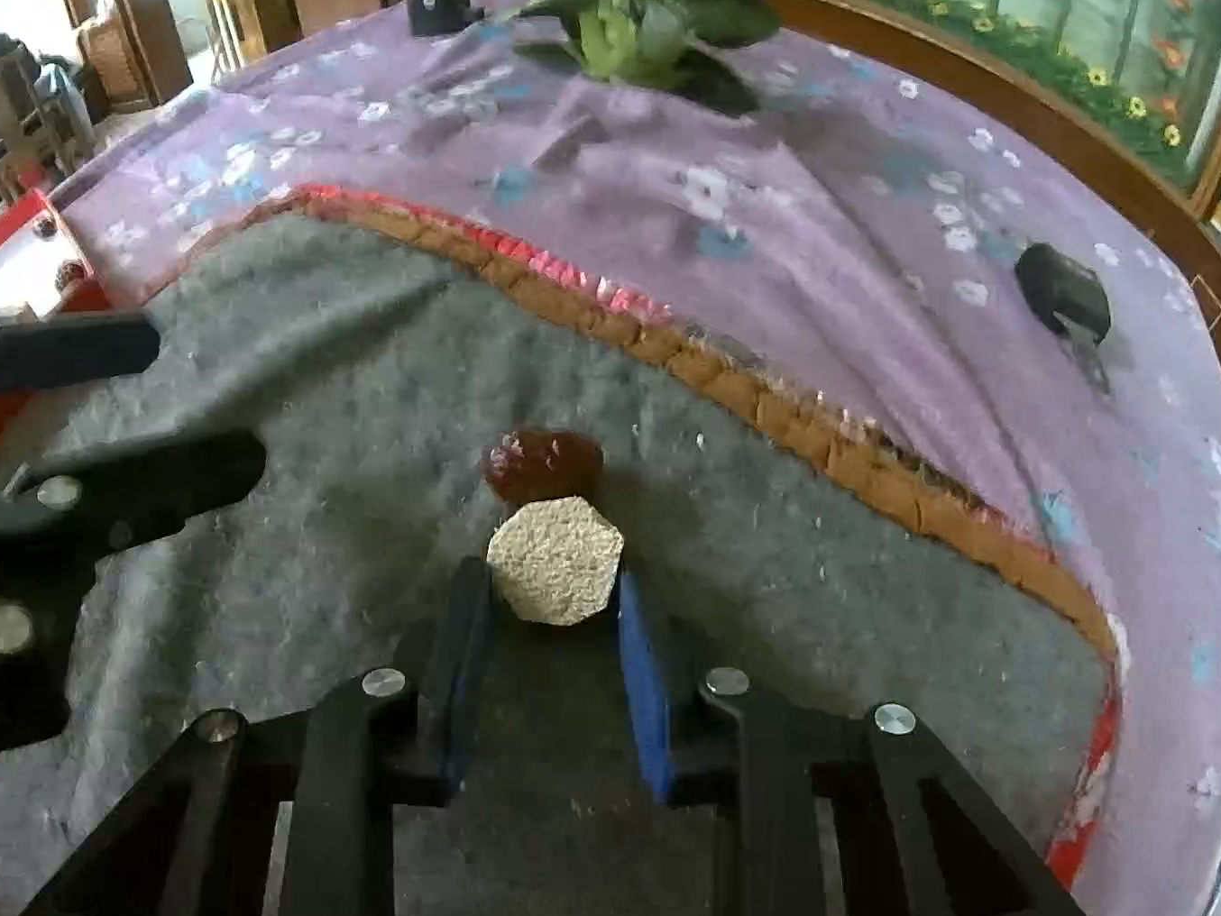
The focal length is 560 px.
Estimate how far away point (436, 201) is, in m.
0.209
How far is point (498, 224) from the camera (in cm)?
19.8
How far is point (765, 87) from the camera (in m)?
0.306
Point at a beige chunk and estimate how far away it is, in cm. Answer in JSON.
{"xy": [555, 559], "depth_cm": 11.6}
